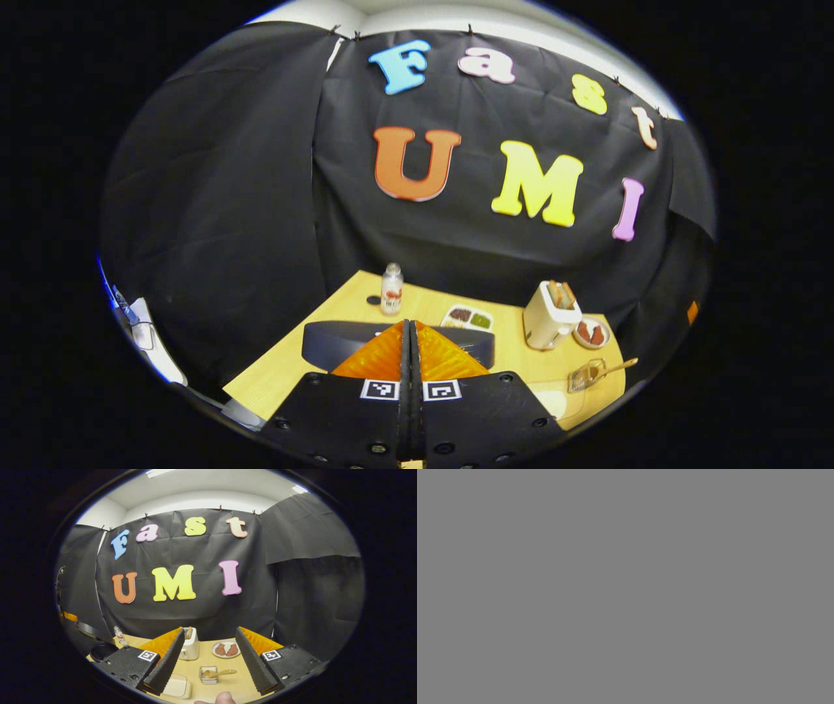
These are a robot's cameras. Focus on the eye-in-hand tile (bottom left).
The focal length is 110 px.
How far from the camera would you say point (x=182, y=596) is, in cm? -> 82.1 centimeters from the camera.
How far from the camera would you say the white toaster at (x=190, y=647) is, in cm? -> 46.1 centimeters from the camera.
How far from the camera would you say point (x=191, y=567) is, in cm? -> 83.5 centimeters from the camera.
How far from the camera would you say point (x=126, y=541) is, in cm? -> 70.3 centimeters from the camera.
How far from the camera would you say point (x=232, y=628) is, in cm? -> 84.7 centimeters from the camera.
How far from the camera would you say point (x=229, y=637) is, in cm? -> 84.5 centimeters from the camera.
